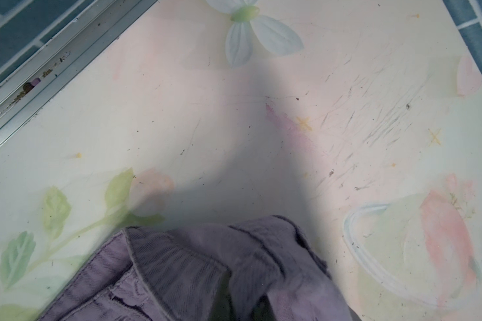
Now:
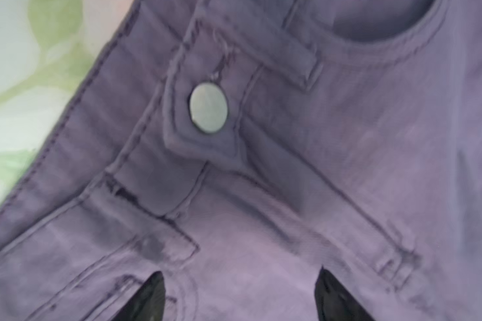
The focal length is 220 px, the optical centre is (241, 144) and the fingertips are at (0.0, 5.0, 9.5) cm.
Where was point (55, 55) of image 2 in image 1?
[113, 210]
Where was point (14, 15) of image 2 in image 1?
[99, 194]
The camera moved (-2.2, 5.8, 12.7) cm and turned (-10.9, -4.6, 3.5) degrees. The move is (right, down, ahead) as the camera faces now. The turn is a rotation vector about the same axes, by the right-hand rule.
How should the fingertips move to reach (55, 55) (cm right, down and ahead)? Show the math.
Same point in image 1: (113, 210)
Lens distortion: small, but non-square pixels can throw off triangulation
Depth ≈ 9.1 cm
Right of the camera ≈ -7.6 cm
Down from the camera ≈ -3.5 cm
From the fingertips = (right, down, depth) - fingertips = (-7.6, -3.5, 9.1) - (0.0, 5.0, 9.5) = (-7.6, -8.5, -0.4) cm
Between the fingers? no
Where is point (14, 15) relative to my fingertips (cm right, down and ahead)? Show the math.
Same point in image 1: (99, 194)
Lens distortion: small, but non-square pixels can throw off triangulation
Depth ≈ 8.6 cm
Right of the camera ≈ -8.8 cm
Down from the camera ≈ -4.8 cm
From the fingertips = (right, down, depth) - fingertips = (-8.8, -4.8, 8.6) - (0.0, 5.0, 9.5) = (-8.8, -9.8, -0.9) cm
Between the fingers? no
